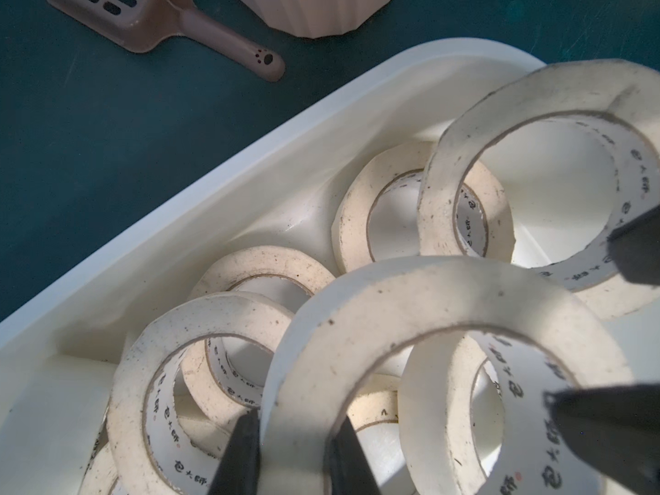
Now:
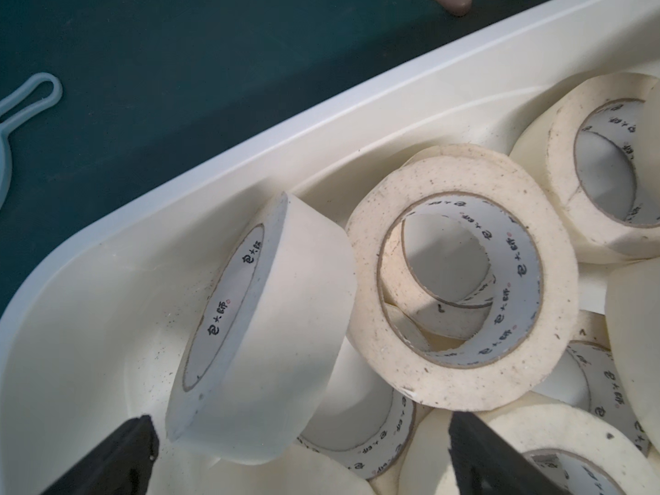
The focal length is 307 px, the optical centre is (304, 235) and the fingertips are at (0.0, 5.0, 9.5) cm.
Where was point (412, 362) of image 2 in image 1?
out of view
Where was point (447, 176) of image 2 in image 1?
[201, 320]
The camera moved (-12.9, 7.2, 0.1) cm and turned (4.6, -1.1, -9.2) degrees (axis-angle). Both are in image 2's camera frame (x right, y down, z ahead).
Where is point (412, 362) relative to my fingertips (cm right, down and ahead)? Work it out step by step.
Same point in image 1: out of view, so can't triangulate
Depth by eye ≈ 14.2 cm
Right of the camera ≈ 5.0 cm
Down from the camera ≈ 5.5 cm
From the fingertips = (right, down, depth) - fingertips = (5.0, 5.5, 14.2) - (0.0, 5.0, 9.5) = (5.0, 0.5, 4.7) cm
If I closed now, would that point be between the fingertips? no
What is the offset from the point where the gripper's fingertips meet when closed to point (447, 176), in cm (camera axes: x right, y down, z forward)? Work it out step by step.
Same point in image 1: (201, 320)
Lens distortion: small
Without the rotation = (201, 320) rotated by (-4.6, 1.1, 9.2) degrees = (191, 329)
Shift in x = 191 - 447 = -256 px
Pixels from centre = 191 - 304 = -113 px
Depth = (focal length · move right - pixels from centre · move ahead) / shift = (307 · (-12.9) - (-113) · 0.1) / (-256) = (-3960.3 - (-11.3)) / (-256) = -3949 / (-256) = 15.4 cm
Right of the camera ≈ 7.2 cm
Down from the camera ≈ -2.8 cm
From the fingertips = (right, down, depth) - fingertips = (7.2, -2.8, 15.4) - (0.0, 5.0, 9.5) = (7.2, -7.8, 5.9) cm
If I closed now, would that point be between the fingertips? no
